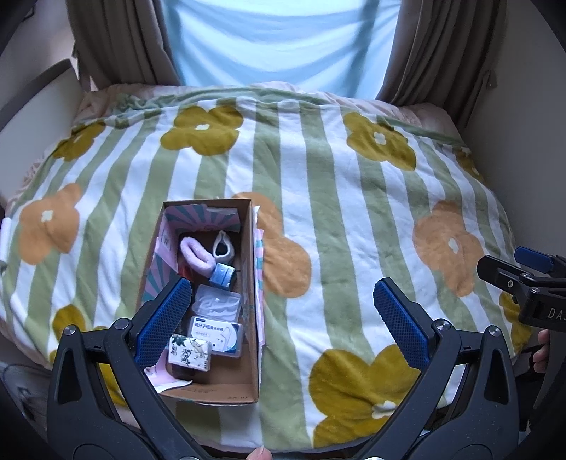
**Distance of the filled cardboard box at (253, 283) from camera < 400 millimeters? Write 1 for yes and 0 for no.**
1

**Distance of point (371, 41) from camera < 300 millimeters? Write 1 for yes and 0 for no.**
0

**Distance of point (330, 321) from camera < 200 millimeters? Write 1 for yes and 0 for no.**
0

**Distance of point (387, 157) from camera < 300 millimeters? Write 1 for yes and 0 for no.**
0

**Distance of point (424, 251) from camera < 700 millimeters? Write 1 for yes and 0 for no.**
1

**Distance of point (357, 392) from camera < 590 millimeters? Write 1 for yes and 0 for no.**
1

